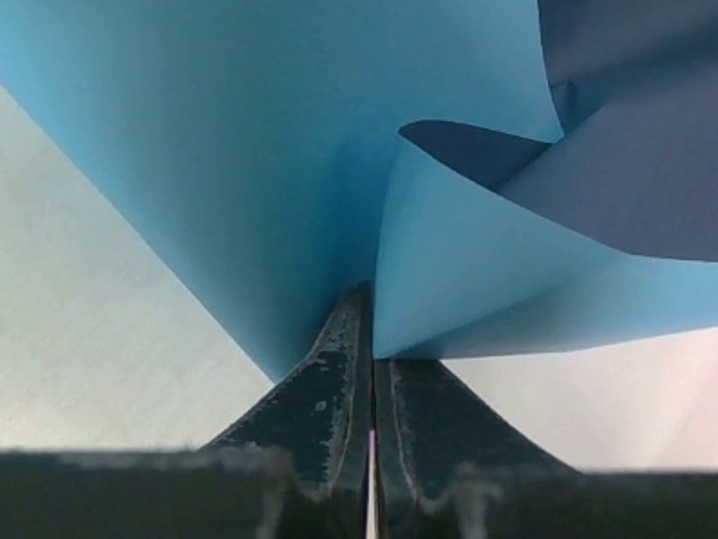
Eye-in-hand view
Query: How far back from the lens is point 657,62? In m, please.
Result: 0.212 meters
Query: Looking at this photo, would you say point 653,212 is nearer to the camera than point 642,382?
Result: Yep
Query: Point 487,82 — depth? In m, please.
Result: 0.179 meters
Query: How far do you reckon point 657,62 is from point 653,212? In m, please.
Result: 0.052 meters
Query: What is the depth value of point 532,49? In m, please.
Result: 0.181 meters
